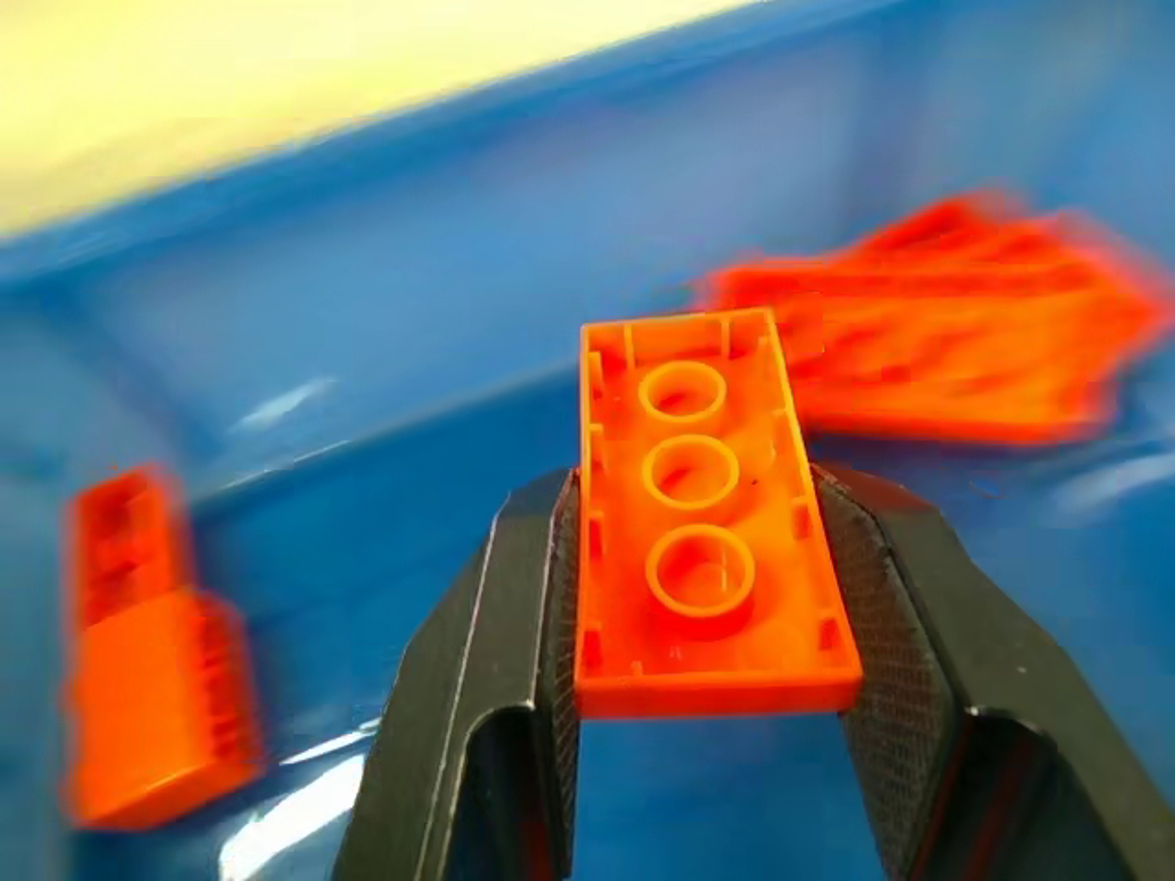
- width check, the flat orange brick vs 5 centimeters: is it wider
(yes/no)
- no
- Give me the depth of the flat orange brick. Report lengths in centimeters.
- ~8.9 centimeters
